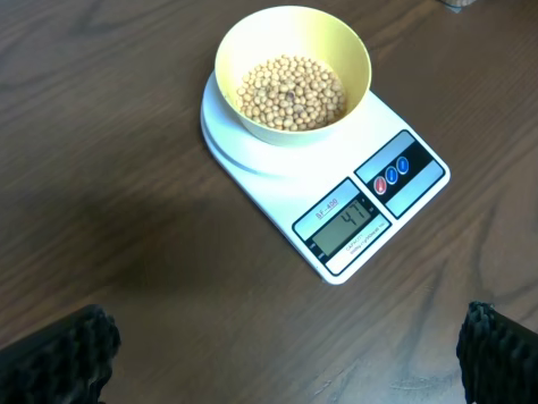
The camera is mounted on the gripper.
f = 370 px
The approach-axis offset between the TCP and the scale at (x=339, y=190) is 0.212 m.
Counting only the direction the gripper points, the pale yellow bowl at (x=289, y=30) is ahead of the jaw tips by 0.273 m.
To be level with the display, the gripper must still advance 0.196 m.
Laterally, the scale lies away from the gripper tips by 0.041 m to the right.
Relative to where the jaws point in the wrist view, the pale yellow bowl is 0.065 m up.
